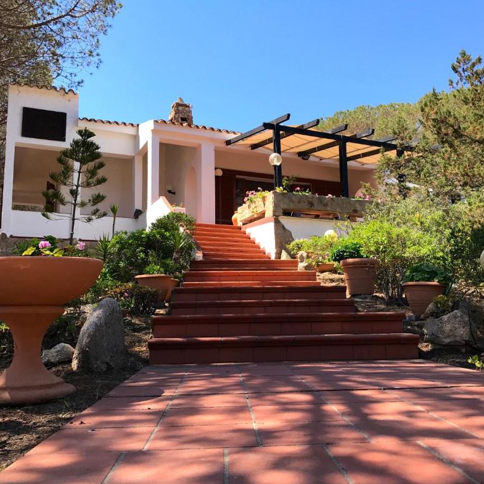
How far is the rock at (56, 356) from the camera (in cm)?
410.2
